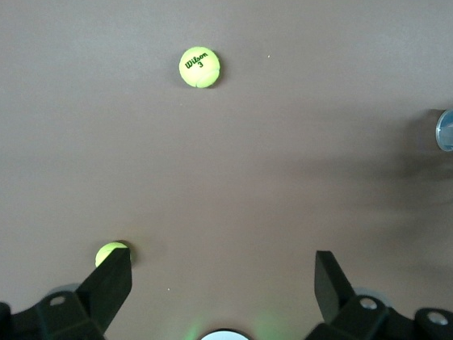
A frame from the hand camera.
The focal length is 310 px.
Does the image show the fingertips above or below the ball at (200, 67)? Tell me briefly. In the image, the fingertips are below the ball at (200, 67).
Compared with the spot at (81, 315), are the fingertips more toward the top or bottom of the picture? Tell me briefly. The fingertips are nearer the top of the picture than the spot at (81, 315).
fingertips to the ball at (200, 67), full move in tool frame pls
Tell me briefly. Go 6.0 cm left, 16.6 cm up and 36.7 cm forward.
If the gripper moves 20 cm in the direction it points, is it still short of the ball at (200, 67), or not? yes
